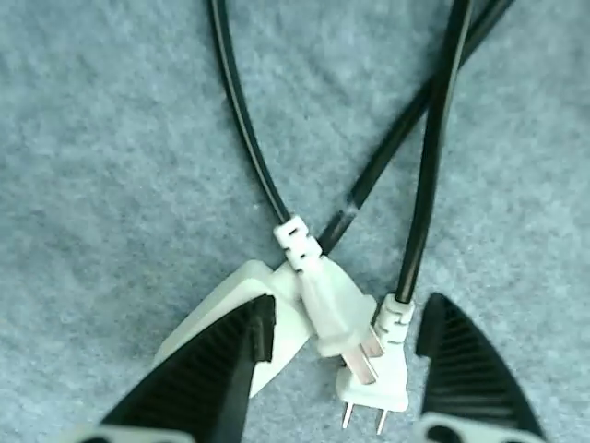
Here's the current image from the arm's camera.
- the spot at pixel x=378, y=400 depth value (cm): 14
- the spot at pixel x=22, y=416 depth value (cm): 17
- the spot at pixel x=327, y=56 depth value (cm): 10
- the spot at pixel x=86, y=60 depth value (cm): 11
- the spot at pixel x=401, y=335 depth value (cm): 13
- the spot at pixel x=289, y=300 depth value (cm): 13
